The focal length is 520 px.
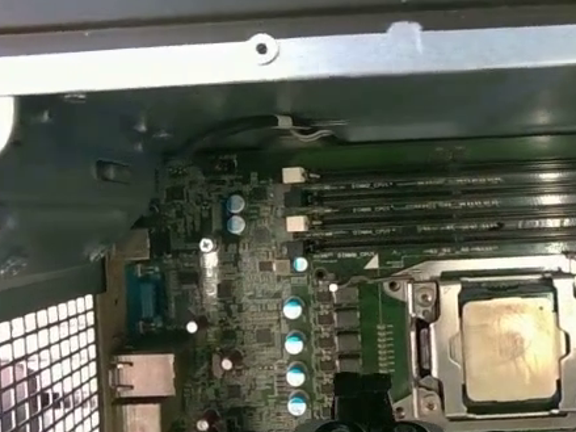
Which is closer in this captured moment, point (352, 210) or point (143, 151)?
point (143, 151)

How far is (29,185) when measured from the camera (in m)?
0.12

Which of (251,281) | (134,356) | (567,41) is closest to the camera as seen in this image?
(567,41)

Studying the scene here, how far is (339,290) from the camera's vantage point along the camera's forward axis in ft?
0.74

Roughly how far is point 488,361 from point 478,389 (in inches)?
0.49

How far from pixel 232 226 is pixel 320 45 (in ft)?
0.49

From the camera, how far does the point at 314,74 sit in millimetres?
82

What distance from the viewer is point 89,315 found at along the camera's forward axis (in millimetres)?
200

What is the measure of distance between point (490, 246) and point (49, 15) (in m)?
0.19

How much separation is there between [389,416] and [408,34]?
0.09 meters

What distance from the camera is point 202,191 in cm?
23.6

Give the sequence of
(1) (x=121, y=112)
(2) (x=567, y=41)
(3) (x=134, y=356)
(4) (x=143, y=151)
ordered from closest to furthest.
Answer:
(2) (x=567, y=41) → (1) (x=121, y=112) → (4) (x=143, y=151) → (3) (x=134, y=356)

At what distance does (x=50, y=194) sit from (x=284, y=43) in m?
0.08

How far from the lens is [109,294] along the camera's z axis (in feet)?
0.70

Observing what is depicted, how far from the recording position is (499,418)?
219 mm

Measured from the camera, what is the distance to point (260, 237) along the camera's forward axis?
0.23 m

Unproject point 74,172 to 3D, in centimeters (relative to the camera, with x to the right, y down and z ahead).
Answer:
(-5.5, -1.1, 13.7)

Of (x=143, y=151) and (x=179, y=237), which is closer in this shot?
(x=143, y=151)

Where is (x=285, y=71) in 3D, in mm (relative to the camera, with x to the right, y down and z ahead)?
(0, -23, 83)

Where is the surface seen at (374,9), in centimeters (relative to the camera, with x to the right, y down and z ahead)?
(1.4, -3.3, 8.1)

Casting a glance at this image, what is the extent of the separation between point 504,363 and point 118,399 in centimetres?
15.8

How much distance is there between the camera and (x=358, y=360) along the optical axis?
0.23m
